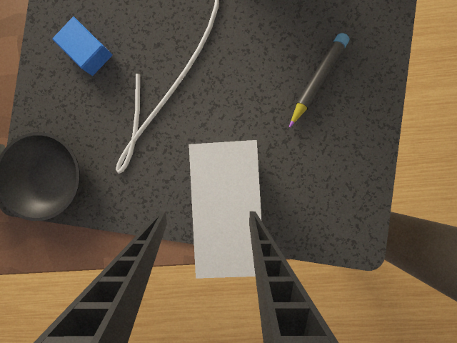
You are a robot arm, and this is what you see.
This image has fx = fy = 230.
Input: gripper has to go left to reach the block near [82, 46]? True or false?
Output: True.
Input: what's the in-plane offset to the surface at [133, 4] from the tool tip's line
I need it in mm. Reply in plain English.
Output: Jog 88 mm to the left and 133 mm up.
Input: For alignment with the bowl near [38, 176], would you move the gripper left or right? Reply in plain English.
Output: Left, as far as I can tell.
